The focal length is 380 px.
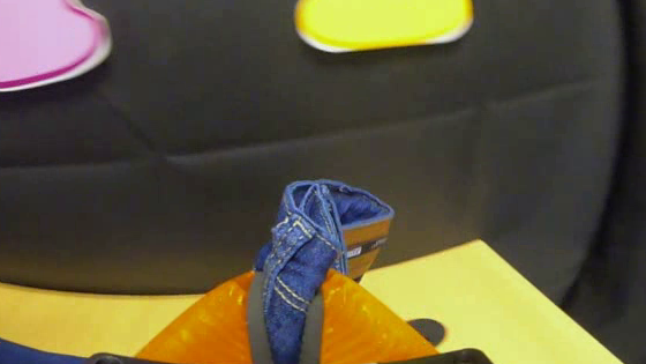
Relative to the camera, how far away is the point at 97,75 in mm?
289

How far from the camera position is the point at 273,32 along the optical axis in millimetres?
300

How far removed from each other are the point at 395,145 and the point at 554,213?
1.292ft

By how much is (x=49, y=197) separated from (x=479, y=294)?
609 mm

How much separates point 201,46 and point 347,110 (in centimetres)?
16.6

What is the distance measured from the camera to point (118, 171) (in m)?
0.37

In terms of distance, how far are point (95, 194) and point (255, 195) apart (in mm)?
195

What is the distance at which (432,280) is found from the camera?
0.54 metres

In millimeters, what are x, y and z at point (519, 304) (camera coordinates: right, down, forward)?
(294, 225, 475)

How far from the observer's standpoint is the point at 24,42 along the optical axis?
0.24 m

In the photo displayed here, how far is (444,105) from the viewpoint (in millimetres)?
401

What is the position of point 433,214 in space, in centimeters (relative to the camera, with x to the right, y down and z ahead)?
(15.7, 5.7, 51.3)

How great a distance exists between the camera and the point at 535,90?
0.41 meters

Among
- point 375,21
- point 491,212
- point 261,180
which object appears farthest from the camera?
point 491,212

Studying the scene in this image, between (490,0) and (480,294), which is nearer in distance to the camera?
(490,0)

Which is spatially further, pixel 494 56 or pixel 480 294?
pixel 480 294

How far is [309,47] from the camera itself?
0.32 m

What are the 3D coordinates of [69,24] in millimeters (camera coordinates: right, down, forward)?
(-231, -150, 247)

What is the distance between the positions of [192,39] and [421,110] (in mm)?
259

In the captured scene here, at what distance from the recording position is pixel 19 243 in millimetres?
409

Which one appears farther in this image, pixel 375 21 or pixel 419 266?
pixel 419 266

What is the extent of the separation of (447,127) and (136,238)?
42.2 centimetres

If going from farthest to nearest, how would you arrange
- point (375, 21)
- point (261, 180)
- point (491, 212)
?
1. point (491, 212)
2. point (261, 180)
3. point (375, 21)
